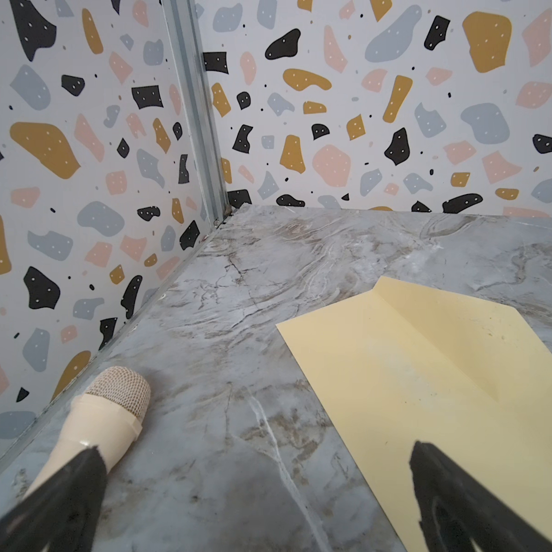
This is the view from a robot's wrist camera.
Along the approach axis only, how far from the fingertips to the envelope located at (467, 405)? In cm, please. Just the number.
9.8
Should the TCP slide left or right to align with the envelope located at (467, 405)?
right
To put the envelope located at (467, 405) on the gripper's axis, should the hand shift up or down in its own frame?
down
